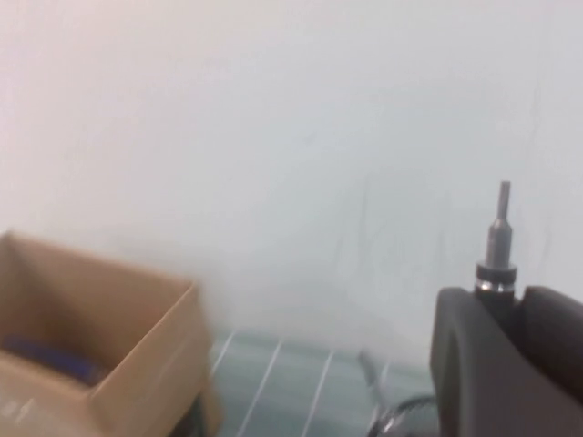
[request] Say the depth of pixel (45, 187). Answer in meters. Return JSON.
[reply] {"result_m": 0.552}
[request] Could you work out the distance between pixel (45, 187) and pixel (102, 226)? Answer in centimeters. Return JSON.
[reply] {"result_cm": 7.1}
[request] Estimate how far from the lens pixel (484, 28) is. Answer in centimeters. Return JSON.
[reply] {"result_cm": 33.1}
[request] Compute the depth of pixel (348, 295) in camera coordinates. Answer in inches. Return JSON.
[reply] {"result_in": 18.5}
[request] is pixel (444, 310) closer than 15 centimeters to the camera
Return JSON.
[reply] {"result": true}
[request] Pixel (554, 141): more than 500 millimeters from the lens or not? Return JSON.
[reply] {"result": false}
